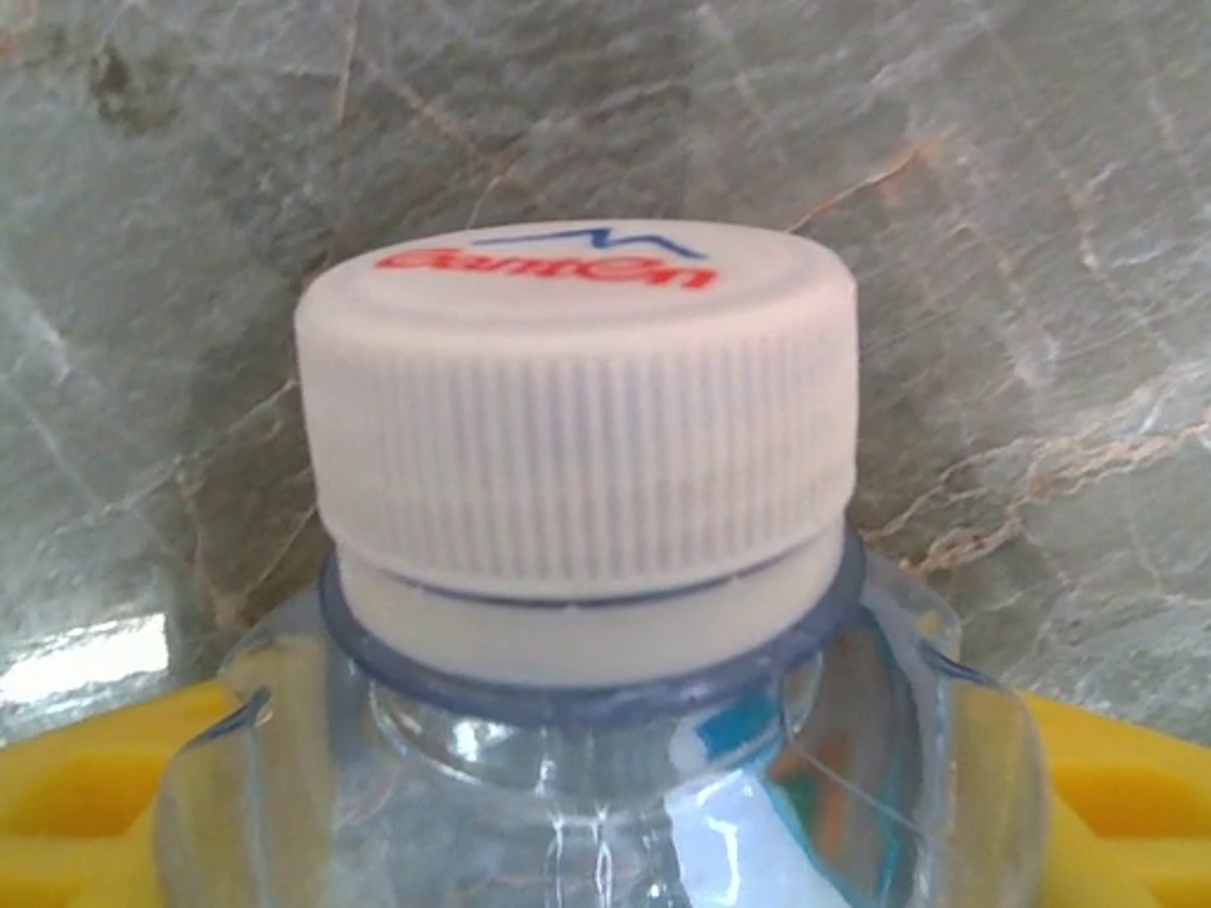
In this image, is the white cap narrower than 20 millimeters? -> No
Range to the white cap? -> 60 millimeters
